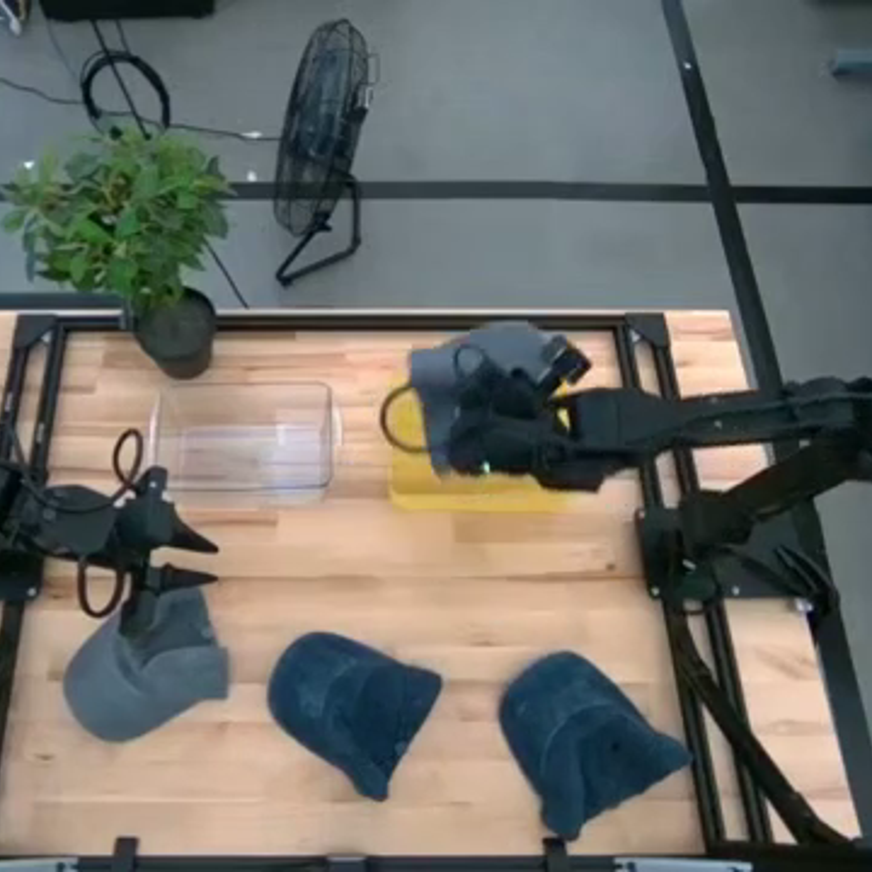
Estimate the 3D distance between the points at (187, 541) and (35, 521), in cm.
19.0
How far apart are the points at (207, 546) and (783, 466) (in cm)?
61.6
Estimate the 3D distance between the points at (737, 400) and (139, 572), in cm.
59.5
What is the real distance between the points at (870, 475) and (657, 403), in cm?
19.6
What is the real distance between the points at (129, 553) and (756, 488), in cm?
66.6
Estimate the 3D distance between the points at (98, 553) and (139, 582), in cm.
5.3
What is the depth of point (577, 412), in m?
0.707
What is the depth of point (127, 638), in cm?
78.4
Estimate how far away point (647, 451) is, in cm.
68.6
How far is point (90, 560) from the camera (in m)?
0.781
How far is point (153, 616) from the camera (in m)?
0.761
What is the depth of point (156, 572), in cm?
79.6
